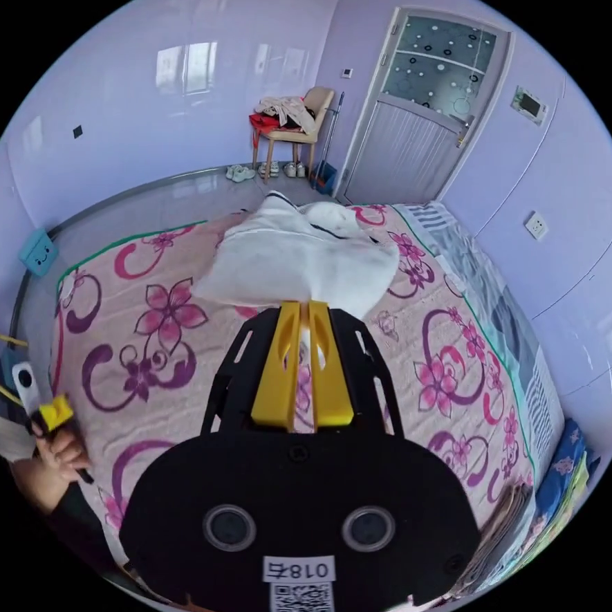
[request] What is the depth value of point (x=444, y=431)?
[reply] I'd estimate 26.1 cm.
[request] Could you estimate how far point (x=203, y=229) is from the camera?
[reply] Estimated at 36.0 cm.
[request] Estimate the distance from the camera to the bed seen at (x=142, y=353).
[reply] Estimated at 22.5 cm.
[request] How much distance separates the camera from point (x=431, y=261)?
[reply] Looks like 49.3 cm.
